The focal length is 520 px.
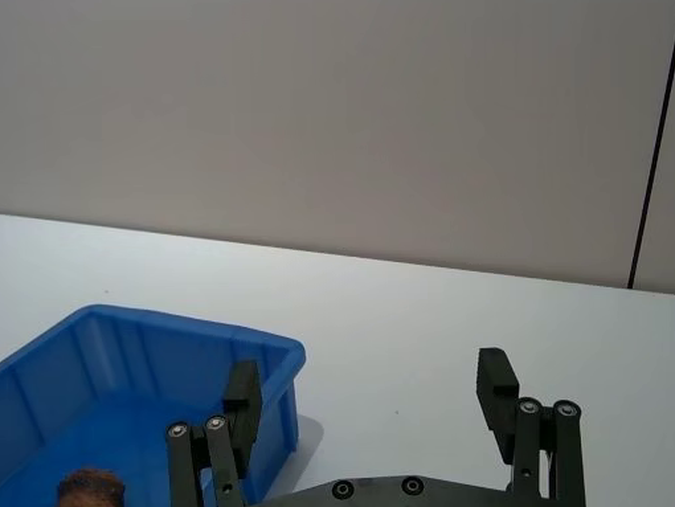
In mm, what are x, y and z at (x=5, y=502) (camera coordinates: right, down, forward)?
(-195, 147, 316)

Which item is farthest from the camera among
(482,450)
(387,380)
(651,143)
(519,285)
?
(519,285)

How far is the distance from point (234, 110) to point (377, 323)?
0.896 ft

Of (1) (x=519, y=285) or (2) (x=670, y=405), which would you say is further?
(1) (x=519, y=285)

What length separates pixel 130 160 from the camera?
2.070ft

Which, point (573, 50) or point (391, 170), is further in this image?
point (391, 170)

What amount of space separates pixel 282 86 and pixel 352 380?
0.978 feet

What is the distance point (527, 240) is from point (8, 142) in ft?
2.150

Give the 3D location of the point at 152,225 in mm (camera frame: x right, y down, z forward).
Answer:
(-234, -36, 666)

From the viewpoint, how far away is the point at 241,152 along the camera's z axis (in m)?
0.573

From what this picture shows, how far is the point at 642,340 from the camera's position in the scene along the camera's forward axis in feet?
1.375

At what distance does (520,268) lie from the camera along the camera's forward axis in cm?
52.3

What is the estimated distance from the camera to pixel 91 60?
0.583 meters

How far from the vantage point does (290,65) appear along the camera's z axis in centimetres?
50.8

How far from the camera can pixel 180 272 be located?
0.569 meters

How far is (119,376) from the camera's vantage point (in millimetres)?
394

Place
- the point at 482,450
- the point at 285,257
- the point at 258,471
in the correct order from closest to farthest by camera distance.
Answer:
the point at 258,471
the point at 482,450
the point at 285,257

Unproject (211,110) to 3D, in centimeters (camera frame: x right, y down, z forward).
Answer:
(-13.6, -15.5, 56.2)

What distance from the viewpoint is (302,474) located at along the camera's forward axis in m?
0.331

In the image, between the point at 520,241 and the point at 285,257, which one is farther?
the point at 285,257

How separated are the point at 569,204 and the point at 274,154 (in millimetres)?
302

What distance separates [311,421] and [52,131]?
1.688 feet

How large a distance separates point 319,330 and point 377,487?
1.173 ft
